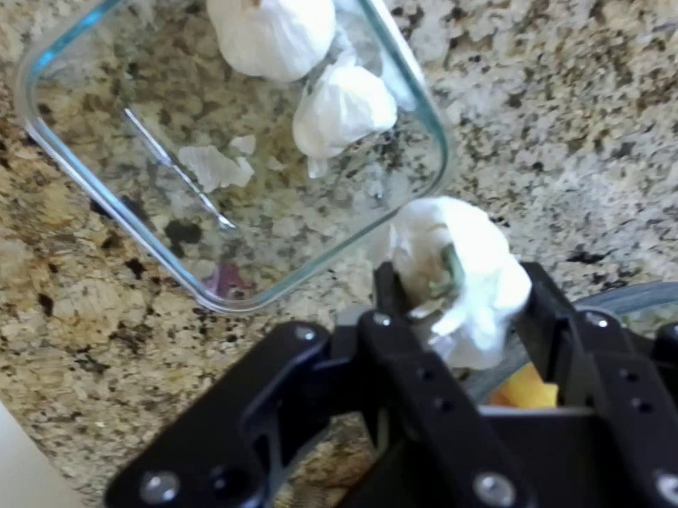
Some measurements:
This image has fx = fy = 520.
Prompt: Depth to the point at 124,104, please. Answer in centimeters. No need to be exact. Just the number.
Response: 30

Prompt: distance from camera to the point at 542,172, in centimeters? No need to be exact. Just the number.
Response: 33

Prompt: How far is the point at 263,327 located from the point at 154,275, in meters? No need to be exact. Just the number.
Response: 0.08

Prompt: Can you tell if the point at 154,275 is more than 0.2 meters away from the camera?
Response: Yes

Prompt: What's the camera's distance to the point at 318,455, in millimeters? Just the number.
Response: 438

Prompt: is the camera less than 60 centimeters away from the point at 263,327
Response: Yes

